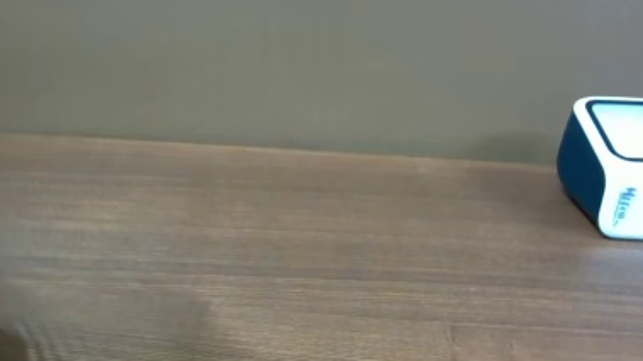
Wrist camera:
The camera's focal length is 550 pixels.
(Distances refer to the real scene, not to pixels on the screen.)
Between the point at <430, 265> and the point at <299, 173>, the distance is 183 mm.
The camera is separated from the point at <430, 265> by 444 mm.
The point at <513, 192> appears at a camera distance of 568 mm.
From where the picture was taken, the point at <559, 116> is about 635 mm away.
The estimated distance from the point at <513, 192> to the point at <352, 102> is 192 mm.
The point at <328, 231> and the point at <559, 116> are 315 mm apart.
